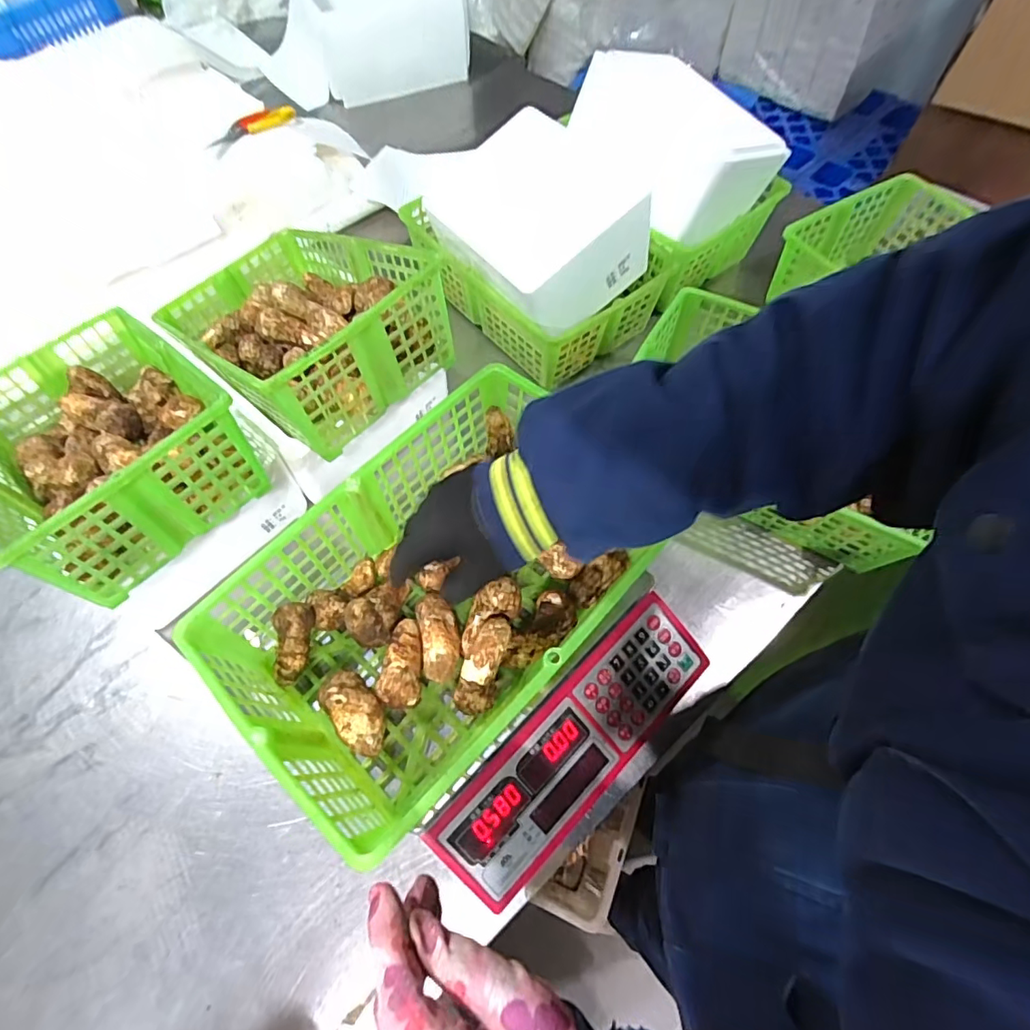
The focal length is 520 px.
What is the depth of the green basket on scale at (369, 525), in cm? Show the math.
Opposite edges: (199, 678), (539, 391)
Real span ≈ 35.9 cm
Apparent span = sqrt((539 - 199)^2 + (678 - 391)^2) = 445 px
Distance = focal length * real span / apparent span = 520 * 35.9 / 445 = 42.0 cm
